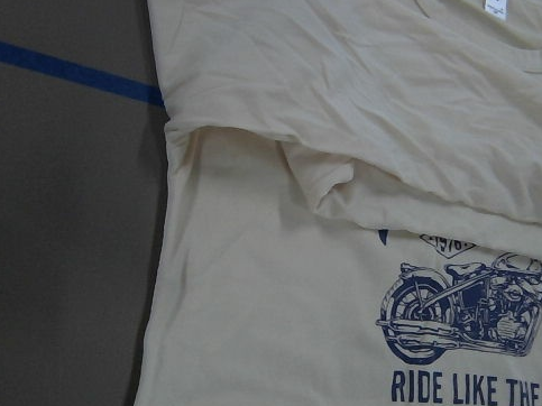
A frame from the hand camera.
Can you tell how far pixel column 332, row 287 is from the camera?
A. 52.8 cm
B. 28.3 cm
-> B.
If I drew a straight line from pixel column 442, row 33 to pixel column 242, row 103, how long would it be?
A. 29.0 cm
B. 17.2 cm
-> B.
i need the depth for pixel column 442, row 33
A. 34.7 cm
B. 56.4 cm
-> A.
Along the camera's viewing axis, how much farther is pixel column 540, row 48 than pixel column 174, row 29?
A. 21.1 cm
B. 5.1 cm
C. 10.4 cm
-> C.
How far into the scene is pixel column 242, row 103, counting from the camera?
A. 25.6 cm
B. 52.2 cm
C. 12.5 cm
-> A.
Depth comparison between pixel column 91, row 242 and pixel column 499, row 27: which is farther?
A. pixel column 91, row 242
B. pixel column 499, row 27
-> B.
In the actual world, pixel column 499, row 27 is how far from pixel column 540, row 48?
A. 1.0 cm
B. 3.9 cm
C. 2.0 cm
-> B.
